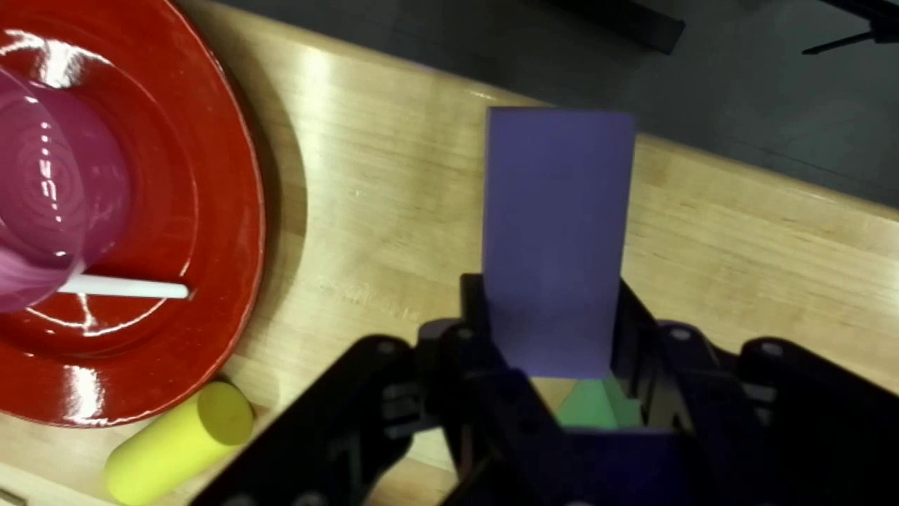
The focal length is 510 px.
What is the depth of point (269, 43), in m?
0.253
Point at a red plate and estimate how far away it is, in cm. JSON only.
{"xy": [107, 357], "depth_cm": 29.2}
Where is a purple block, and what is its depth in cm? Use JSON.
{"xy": [560, 152], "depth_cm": 13.2}
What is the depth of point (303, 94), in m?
0.257
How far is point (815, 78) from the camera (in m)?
1.128
